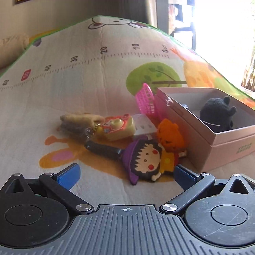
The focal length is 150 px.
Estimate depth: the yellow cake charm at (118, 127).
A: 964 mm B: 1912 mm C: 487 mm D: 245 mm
D
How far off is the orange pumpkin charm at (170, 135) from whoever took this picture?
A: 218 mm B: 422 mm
A
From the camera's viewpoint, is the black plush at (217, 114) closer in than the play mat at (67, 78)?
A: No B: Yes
B
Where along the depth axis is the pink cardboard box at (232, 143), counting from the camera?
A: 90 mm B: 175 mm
B
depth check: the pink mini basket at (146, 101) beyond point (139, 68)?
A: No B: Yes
A
